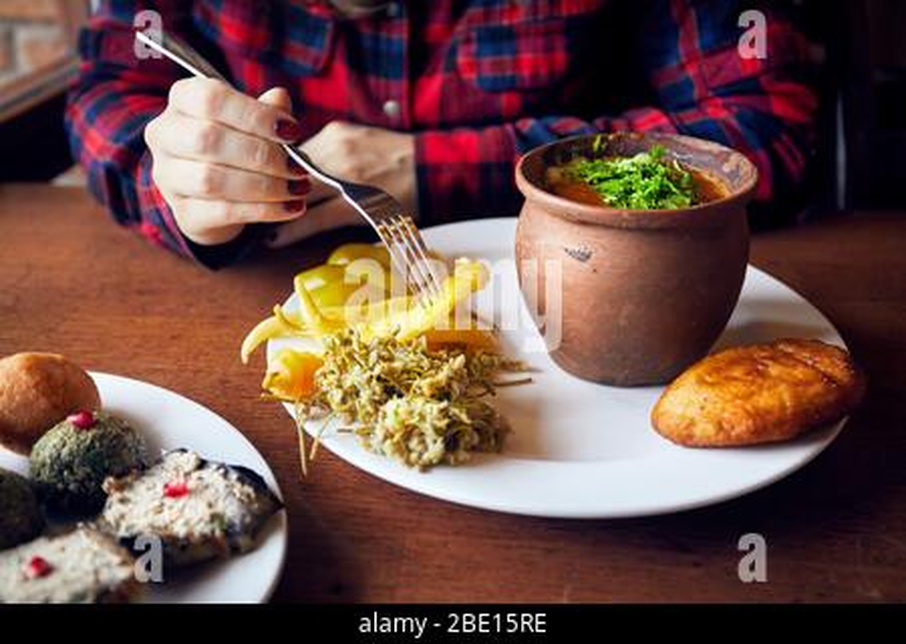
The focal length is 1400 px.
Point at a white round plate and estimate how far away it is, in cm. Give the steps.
Position in the image: (594, 421)
Edges: (288, 409), (840, 421)
Apparent size = sqrt((840 - 288)^2 + (421 - 409)^2) = 552 px
Physical size ≈ 25.9 cm
Distance = focal length * physical size / apparent size = 1400 * 25.9 / 552 = 65.7 cm
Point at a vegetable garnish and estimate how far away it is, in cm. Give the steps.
Position in the image: (411, 397)
Edges: (315, 377), (504, 421)
Apparent size = sqrt((504 - 315)^2 + (421 - 377)^2) = 194 px
Physical size ≈ 9.4 cm
Distance = focal length * physical size / apparent size = 1400 * 9.4 / 194 = 67.8 cm
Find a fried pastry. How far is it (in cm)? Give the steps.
Position in the image: (760, 395)
Edges: (653, 417), (860, 373)
Apparent size = sqrt((860 - 653)^2 + (417 - 373)^2) = 212 px
Physical size ≈ 10.0 cm
Distance = focal length * physical size / apparent size = 1400 * 10.0 / 212 = 66.0 cm
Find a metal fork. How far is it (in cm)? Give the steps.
Position in the image: (353, 192)
Edges: (156, 31), (437, 276)
Apparent size = sqrt((437 - 156)^2 + (276 - 31)^2) = 373 px
Physical size ≈ 21.3 cm
Distance = focal length * physical size / apparent size = 1400 * 21.3 / 373 = 79.9 cm
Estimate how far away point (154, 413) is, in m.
0.70
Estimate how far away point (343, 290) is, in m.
0.82
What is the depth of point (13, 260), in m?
0.90
